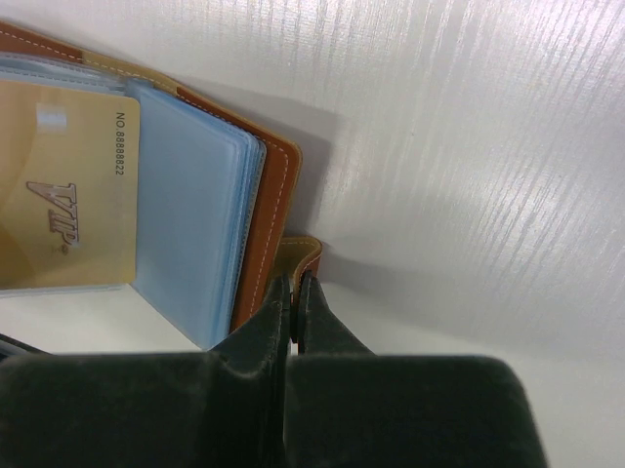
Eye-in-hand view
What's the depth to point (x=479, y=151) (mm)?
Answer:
125
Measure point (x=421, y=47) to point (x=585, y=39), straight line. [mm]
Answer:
44
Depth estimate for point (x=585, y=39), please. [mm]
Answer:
106
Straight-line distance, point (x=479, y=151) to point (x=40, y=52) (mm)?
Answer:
171
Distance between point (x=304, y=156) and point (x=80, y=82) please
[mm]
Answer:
81
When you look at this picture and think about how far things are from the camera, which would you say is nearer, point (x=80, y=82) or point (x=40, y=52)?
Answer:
point (x=80, y=82)
